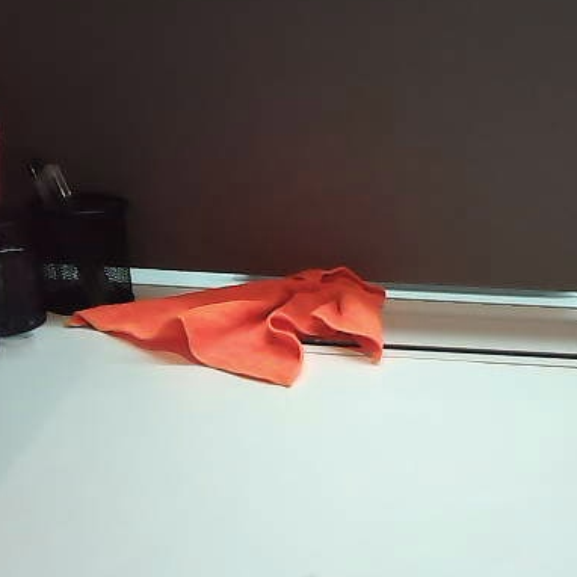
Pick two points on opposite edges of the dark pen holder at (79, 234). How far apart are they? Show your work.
Real size ≈ 11.0 cm
Opposite edges: (78, 193), (87, 306)
Size in the image = sqrt((87 - 78)^2 + (306 - 193)^2) = 113 px
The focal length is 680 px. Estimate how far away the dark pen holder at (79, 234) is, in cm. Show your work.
Distance = focal length * real size / size in the image = 680 * 11.0 / 113 = 66.2 cm
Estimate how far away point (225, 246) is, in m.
0.707
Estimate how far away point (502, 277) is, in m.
0.714
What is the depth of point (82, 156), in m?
0.669
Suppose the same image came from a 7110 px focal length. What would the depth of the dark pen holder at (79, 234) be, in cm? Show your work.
Distance = focal length * real size / size in the image = 7110 * 11.0 / 113 = 692.1 cm
